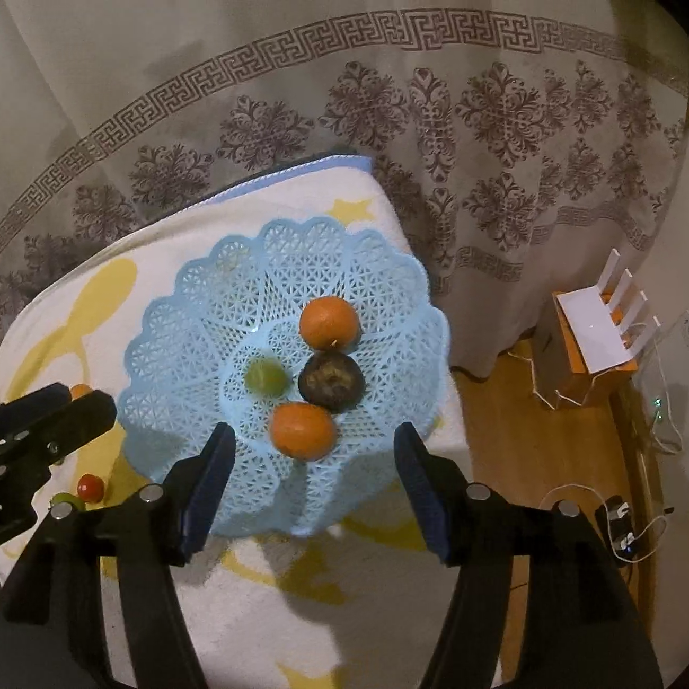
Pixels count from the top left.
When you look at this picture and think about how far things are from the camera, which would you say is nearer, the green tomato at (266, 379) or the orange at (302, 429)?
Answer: The orange.
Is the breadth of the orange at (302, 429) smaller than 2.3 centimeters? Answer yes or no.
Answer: No.
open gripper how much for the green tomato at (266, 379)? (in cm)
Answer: 3.1 centimeters.
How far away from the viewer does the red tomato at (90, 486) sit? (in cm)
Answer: 22.6 centimeters.
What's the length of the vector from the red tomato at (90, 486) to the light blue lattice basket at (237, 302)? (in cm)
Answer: 21.7 centimeters.
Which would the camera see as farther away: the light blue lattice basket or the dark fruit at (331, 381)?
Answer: The light blue lattice basket.
